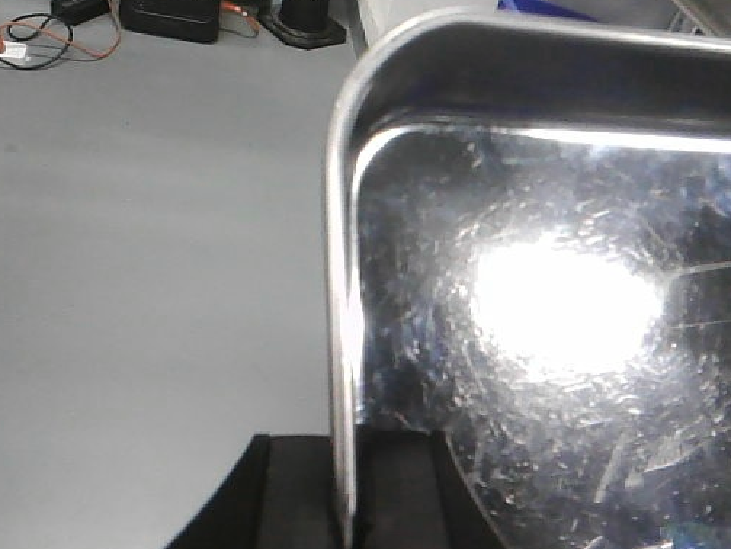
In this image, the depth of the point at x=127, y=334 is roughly one hundred forty-seven centimetres.
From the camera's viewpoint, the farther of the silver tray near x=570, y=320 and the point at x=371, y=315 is the silver tray near x=570, y=320.
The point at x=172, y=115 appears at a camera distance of two hundred twelve centimetres.
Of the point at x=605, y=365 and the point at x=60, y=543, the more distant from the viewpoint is the point at x=60, y=543.
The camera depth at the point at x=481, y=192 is seventeen centimetres.
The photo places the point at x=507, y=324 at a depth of seventeen centimetres.
